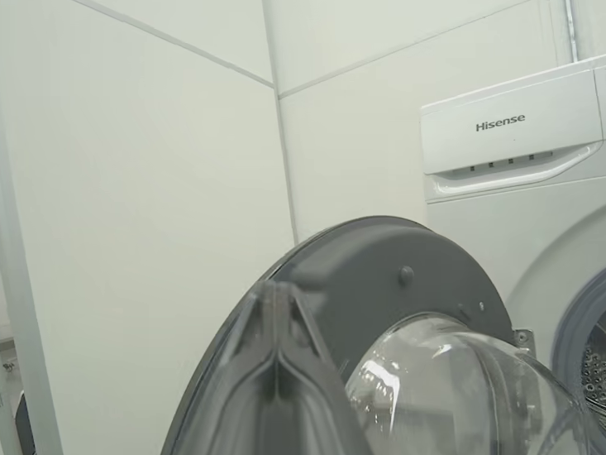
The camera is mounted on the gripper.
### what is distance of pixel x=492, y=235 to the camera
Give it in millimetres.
approx. 493 millimetres

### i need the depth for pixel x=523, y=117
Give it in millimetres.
approx. 464 millimetres

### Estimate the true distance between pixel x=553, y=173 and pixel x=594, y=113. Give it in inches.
approx. 2.7 inches

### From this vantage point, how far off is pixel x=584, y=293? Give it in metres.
approx. 0.463 metres

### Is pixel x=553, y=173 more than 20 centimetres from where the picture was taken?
yep

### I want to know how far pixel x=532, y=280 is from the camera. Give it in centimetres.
approx. 48.3 centimetres

